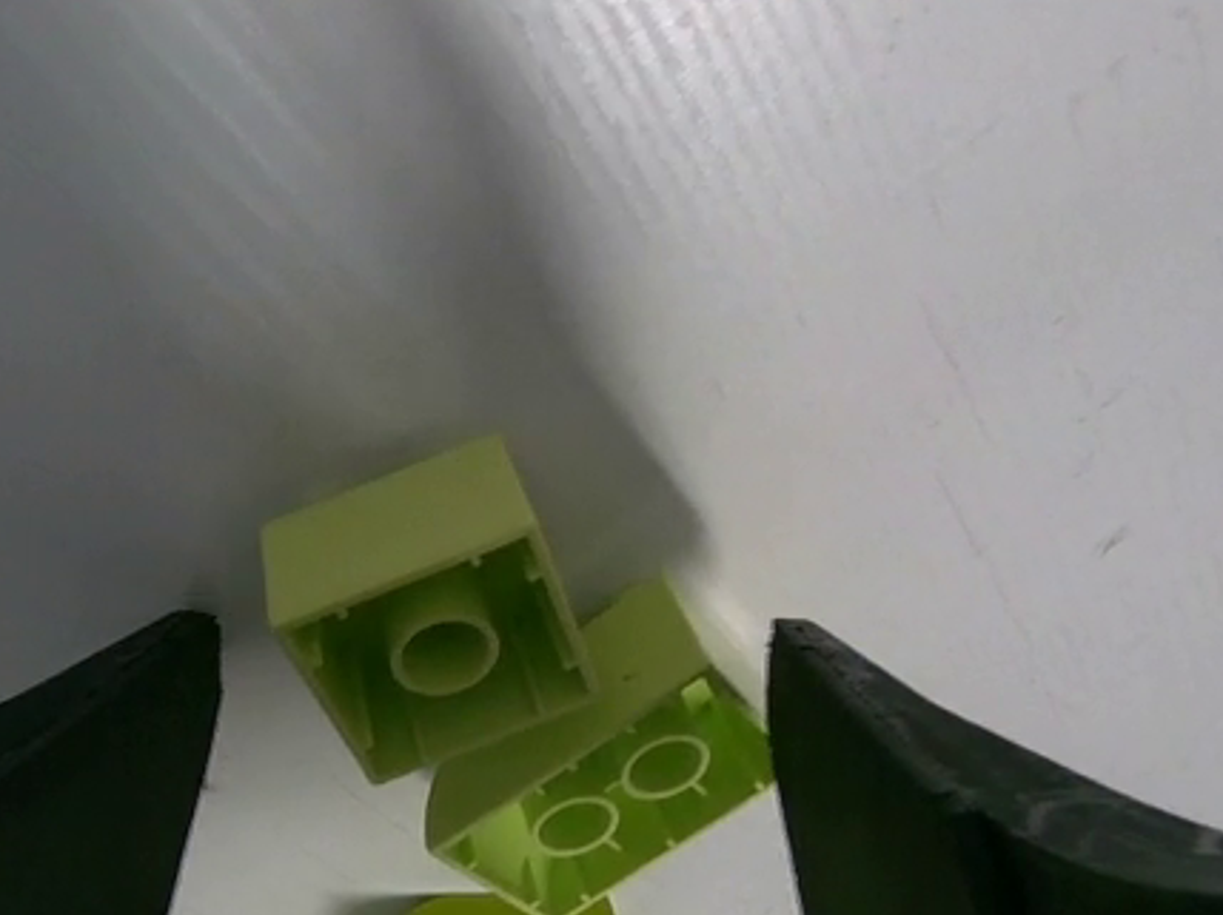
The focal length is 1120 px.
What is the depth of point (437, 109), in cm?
11.7
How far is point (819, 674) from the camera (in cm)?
11.9
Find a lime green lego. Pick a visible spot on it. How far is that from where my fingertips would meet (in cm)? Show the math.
Where the fingertips would meet: at (485, 641), depth ≈ 14.9 cm
Lime green lego: at (417, 602), depth ≈ 13.2 cm
Ahead = object depth - fingertip depth = 13.2 - 14.9 = -1.7 cm
Right of the fingertips ≈ -0.7 cm
Down from the fingertips ≈ -0.6 cm
Distance = sqrt(ahead^2 + right^2 + down^2) = sqrt((-1.7)^2 + (-0.7)^2 + (-0.6)^2) = 1.9 cm
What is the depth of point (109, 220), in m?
0.115
